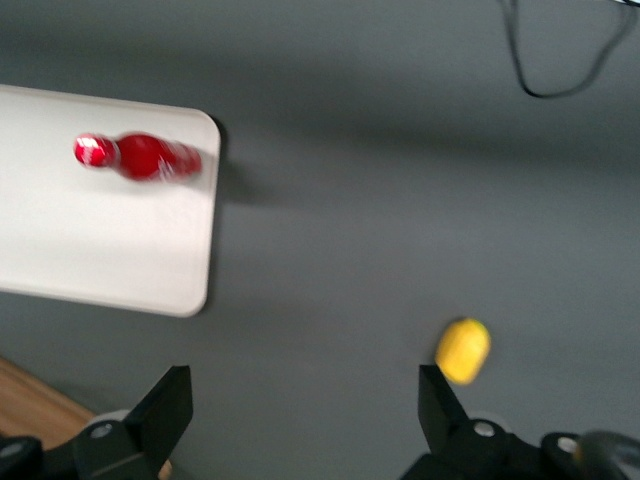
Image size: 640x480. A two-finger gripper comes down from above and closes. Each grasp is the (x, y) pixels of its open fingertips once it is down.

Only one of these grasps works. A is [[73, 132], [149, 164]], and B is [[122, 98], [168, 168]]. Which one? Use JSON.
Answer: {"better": "A", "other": "misses"}

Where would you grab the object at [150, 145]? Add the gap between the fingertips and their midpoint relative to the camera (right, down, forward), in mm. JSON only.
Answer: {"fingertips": [[120, 183], [126, 128]], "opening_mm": 50, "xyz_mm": [-184, -77, 350]}

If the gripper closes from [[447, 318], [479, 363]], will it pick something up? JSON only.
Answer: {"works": true}

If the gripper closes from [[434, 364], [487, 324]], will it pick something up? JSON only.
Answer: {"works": true}

